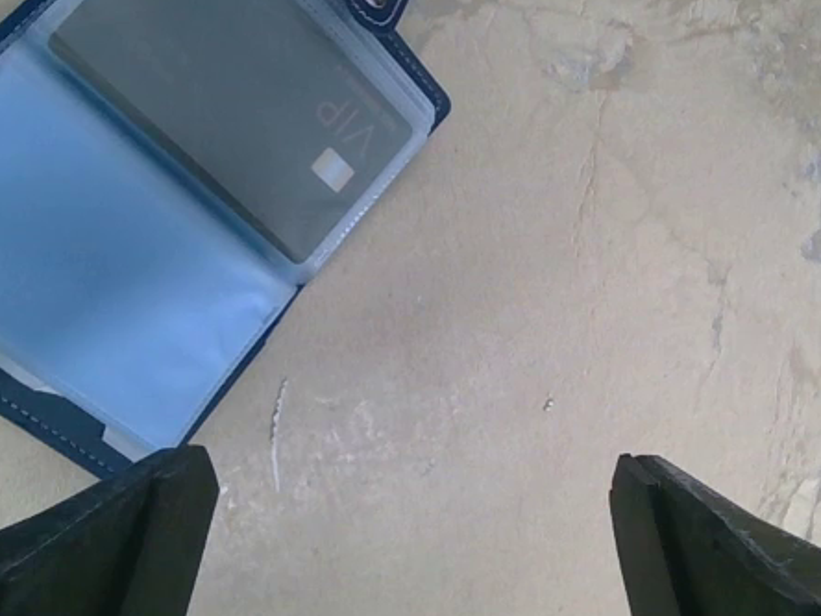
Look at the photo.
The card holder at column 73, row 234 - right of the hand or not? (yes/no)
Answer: no
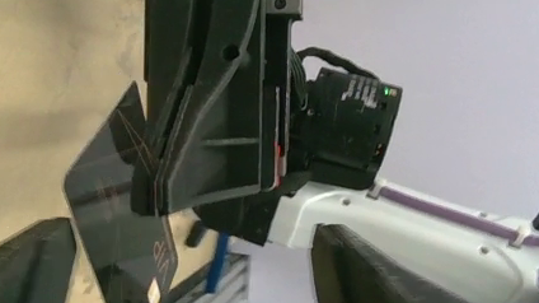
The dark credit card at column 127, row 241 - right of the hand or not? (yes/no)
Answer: no
